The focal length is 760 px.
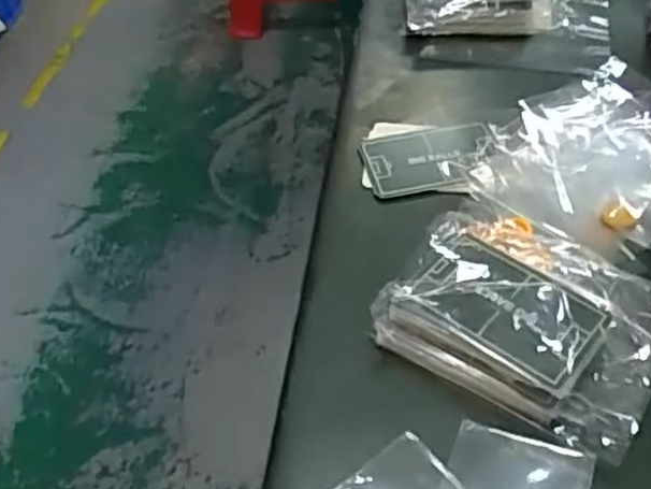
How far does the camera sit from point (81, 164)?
1696mm

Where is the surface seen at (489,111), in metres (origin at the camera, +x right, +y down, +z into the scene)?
(0.105, -0.085, 0.474)

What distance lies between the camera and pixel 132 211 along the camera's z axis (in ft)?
5.099

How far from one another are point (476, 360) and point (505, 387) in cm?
1.7

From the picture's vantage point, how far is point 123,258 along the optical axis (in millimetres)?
1438

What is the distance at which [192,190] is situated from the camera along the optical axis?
5.239 feet

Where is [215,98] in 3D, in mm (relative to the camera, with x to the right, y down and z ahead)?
(-255, -345, 1813)

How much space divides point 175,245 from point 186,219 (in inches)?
2.66

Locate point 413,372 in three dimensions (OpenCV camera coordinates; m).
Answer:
(0.041, 0.059, 0.348)

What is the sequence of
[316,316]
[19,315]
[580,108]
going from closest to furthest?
[316,316]
[580,108]
[19,315]

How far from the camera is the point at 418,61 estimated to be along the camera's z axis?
1.731 feet

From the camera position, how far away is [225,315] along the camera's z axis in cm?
135.1

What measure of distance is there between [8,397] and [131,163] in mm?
581

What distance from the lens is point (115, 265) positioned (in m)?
1.430

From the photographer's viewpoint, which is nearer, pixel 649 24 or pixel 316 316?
pixel 316 316

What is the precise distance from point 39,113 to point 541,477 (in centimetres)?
179.2

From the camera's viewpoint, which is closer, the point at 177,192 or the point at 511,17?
the point at 511,17

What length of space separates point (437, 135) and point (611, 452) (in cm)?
22.6

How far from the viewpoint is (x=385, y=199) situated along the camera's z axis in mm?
434

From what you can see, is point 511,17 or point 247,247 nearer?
point 511,17

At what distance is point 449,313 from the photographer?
13.30 inches

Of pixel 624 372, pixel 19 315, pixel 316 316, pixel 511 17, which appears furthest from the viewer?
pixel 19 315

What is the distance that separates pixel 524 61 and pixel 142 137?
1.323 m
